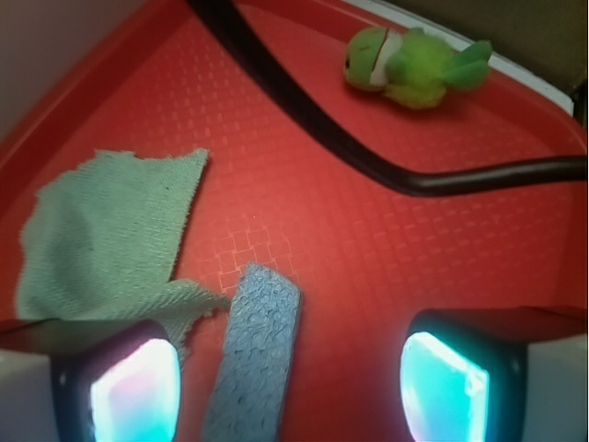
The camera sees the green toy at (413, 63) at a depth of 5.8 in.
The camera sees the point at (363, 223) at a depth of 6.0 in.
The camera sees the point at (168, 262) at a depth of 5.5 in.
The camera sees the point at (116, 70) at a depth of 6.9 in.
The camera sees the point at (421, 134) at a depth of 6.7 in.
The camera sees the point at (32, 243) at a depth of 5.1 in.
